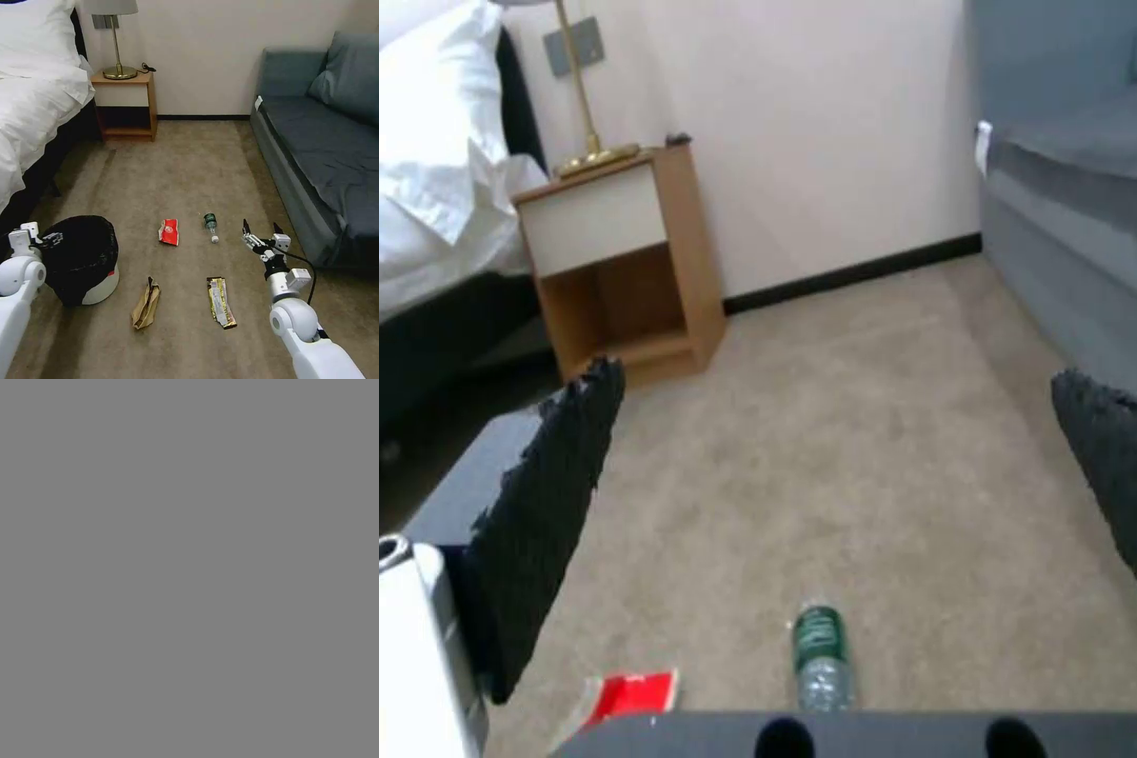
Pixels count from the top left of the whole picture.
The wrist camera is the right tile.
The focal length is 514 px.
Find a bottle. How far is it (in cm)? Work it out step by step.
Position in the image: (822, 657)
Opposite edges: (793, 661), (847, 654)
Size in the image = sqrt((847 - 793)^2 + (661 - 654)^2) = 54 px
Physical size ≈ 5.3 cm
Distance = focal length * physical size / size in the image = 514 * 5.3 / 54 = 50.4 cm
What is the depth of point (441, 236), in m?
1.03
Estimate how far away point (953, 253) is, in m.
1.58
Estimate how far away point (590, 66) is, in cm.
157.1
